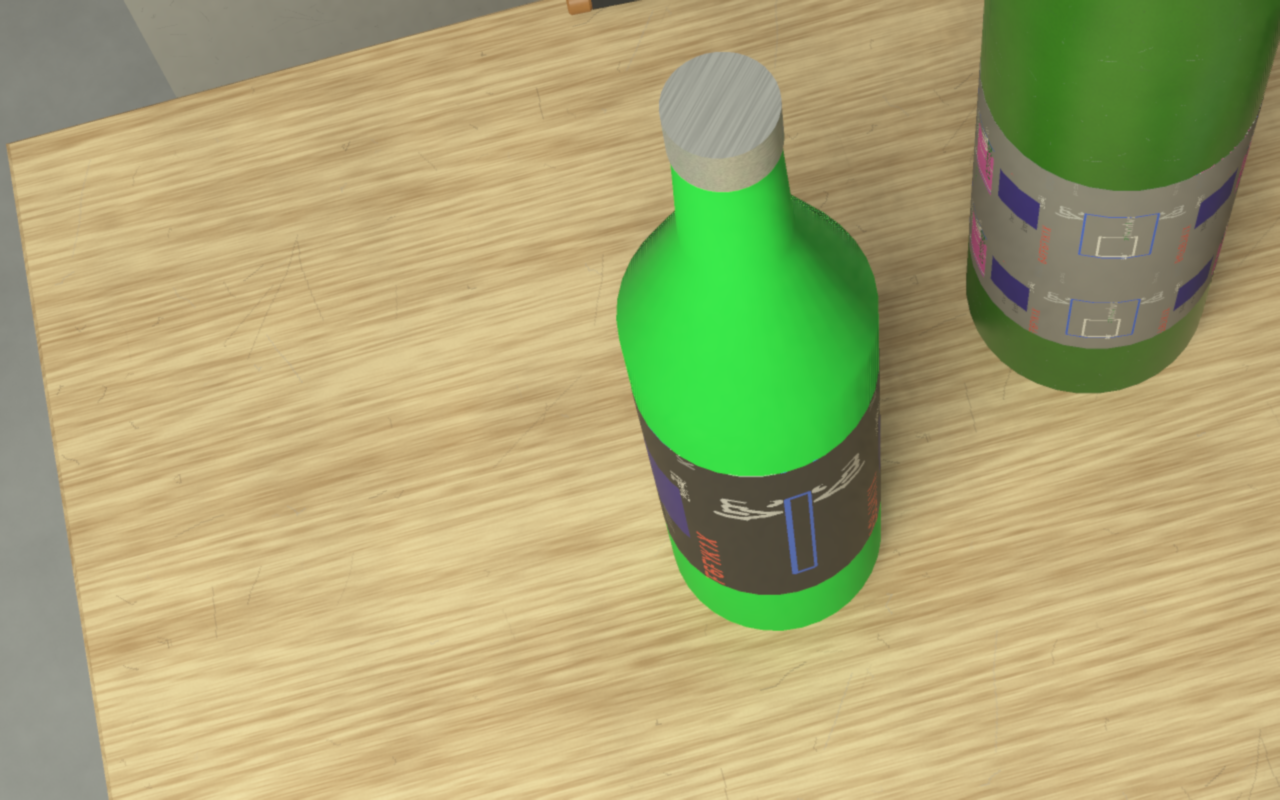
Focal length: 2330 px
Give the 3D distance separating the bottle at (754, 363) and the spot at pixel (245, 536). 290 mm.
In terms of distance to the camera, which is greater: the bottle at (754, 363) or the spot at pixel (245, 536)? The spot at pixel (245, 536).
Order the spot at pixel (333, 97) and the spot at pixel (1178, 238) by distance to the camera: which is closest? The spot at pixel (1178, 238).
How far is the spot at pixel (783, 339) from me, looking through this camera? 637 mm.
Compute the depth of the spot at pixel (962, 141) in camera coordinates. 898 mm.
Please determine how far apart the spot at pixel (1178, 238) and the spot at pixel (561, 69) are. 285 mm.
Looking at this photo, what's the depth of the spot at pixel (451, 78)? 932 mm.
